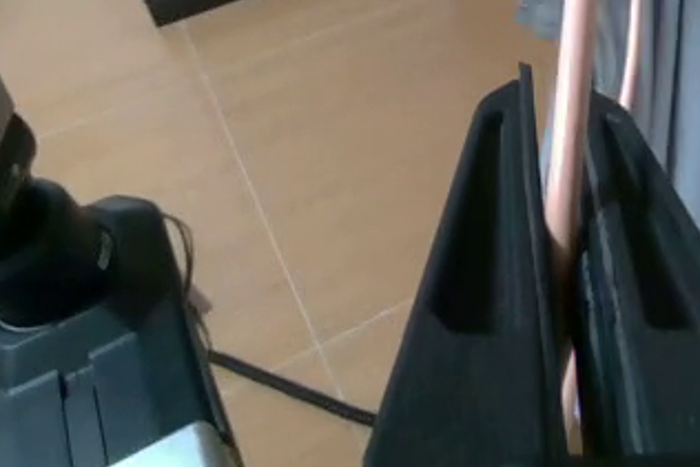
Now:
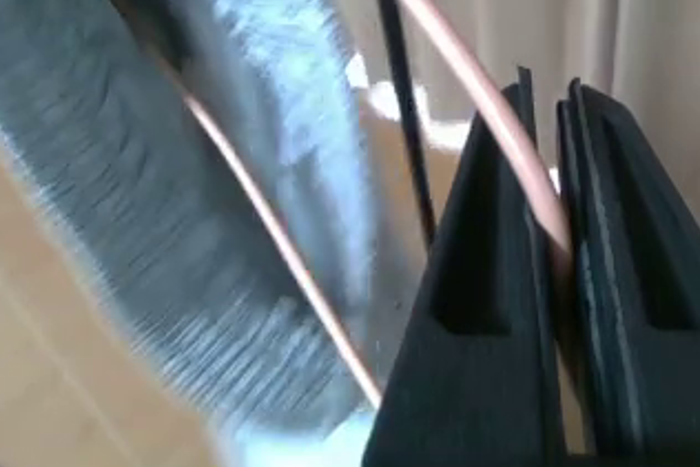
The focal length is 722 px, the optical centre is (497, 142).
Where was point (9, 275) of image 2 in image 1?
[243, 144]
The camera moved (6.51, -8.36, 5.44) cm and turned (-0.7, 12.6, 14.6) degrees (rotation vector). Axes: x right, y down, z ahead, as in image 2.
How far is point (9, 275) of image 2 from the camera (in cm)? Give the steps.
Match in image 1: (243, 144)
Lens distortion: too large to triangulate
Depth by eye ≈ 132.2 cm
